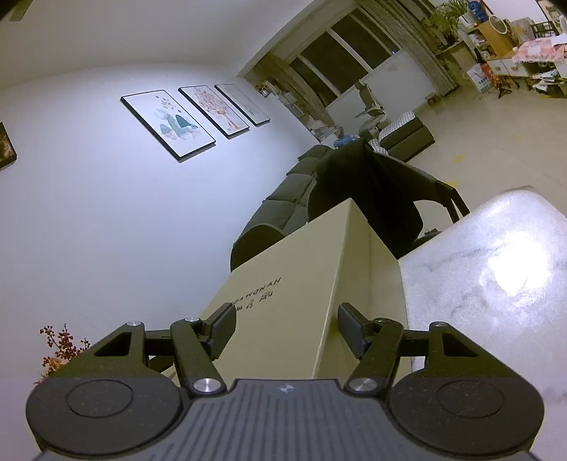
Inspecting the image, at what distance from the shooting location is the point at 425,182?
2.249 ft

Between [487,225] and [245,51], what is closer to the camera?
[487,225]

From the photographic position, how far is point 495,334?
0.550 ft

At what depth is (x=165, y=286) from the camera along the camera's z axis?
1.110 metres

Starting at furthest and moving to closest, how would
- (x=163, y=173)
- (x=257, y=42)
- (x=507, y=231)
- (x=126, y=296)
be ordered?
(x=257, y=42) > (x=163, y=173) > (x=126, y=296) > (x=507, y=231)

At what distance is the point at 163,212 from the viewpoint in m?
1.307

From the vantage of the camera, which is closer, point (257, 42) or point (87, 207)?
point (87, 207)

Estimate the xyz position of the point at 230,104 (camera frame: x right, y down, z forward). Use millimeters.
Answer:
(-596, -1504, 2530)

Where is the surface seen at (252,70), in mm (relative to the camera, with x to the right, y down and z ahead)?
(-543, -2819, 3621)

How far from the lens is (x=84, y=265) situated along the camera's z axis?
2.795 feet

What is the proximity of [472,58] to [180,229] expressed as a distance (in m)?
4.222

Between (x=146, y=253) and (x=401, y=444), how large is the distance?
50.09 inches

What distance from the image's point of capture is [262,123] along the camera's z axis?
9.419 feet

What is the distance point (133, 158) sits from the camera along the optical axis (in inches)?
51.23

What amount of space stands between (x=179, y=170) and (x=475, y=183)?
2.070 meters

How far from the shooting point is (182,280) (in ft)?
3.911

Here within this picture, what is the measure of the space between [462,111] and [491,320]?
351.5 cm

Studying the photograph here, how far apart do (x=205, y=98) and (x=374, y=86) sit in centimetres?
307.5

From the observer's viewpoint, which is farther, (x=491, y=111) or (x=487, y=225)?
(x=491, y=111)

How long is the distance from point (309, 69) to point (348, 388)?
4.993 meters

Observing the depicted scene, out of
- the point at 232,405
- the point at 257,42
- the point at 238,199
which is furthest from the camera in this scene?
the point at 257,42

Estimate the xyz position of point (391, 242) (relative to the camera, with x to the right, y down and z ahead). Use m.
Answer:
(0.352, -0.007, 0.837)

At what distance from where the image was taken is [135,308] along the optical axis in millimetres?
942
